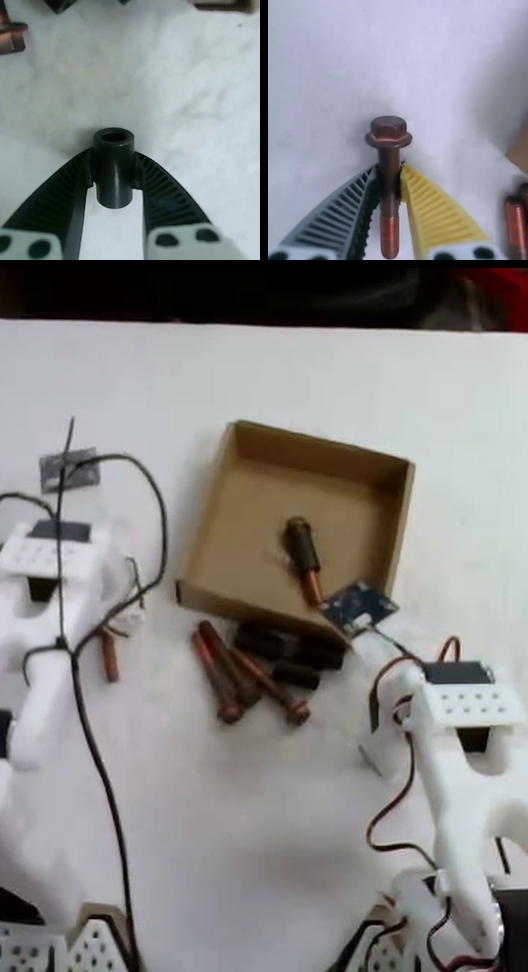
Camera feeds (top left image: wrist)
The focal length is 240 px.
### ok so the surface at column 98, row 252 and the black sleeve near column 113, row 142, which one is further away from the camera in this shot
It would be the surface at column 98, row 252.

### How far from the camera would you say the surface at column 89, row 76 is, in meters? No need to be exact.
0.12 m.

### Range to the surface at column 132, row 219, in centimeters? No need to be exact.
Depth: 15 cm.

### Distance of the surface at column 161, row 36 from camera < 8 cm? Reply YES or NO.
NO.

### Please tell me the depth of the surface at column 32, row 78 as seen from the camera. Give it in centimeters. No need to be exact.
Estimated at 12 cm.

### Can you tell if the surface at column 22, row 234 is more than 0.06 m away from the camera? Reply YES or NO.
YES.

